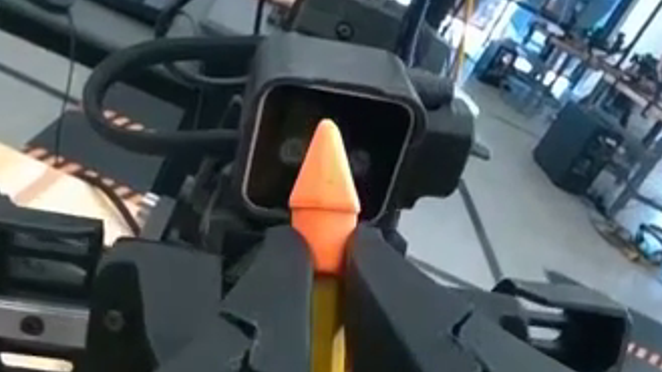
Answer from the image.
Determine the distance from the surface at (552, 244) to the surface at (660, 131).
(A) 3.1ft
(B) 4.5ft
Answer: B
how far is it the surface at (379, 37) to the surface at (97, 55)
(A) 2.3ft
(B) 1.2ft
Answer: A
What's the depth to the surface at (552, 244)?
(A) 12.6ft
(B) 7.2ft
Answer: A
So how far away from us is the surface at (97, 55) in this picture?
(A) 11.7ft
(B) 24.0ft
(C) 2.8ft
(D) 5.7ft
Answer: C
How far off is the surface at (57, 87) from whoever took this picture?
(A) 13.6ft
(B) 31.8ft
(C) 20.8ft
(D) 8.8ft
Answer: D
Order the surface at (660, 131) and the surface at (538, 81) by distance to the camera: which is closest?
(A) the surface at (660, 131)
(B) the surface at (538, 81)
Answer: A
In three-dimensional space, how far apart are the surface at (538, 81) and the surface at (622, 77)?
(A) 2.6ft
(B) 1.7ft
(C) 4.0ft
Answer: A
